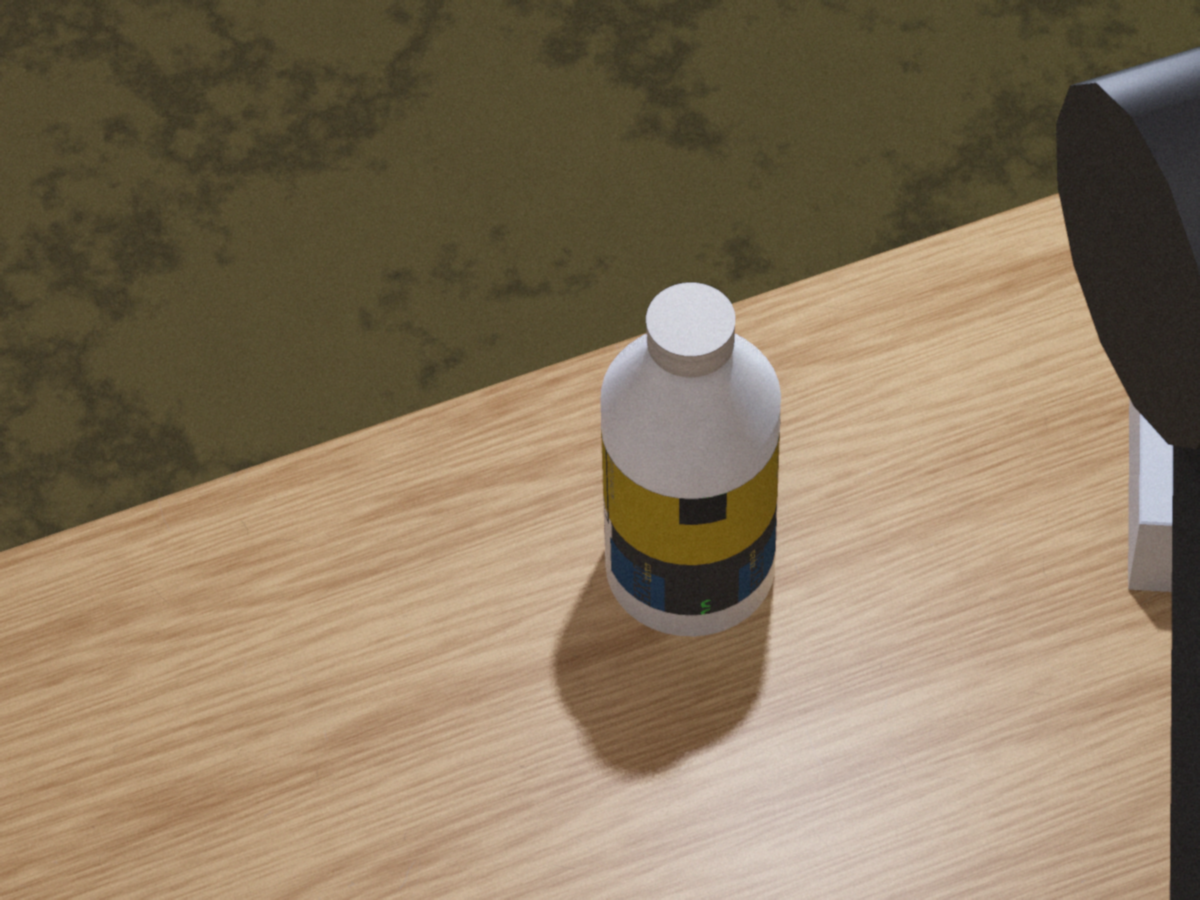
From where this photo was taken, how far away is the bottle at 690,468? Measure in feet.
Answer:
4.6 ft
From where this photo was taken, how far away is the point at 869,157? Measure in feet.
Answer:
8.7 ft
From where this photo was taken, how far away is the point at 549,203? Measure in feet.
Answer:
8.6 ft
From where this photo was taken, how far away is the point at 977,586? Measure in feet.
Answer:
4.9 ft
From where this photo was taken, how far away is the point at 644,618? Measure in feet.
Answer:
4.9 ft
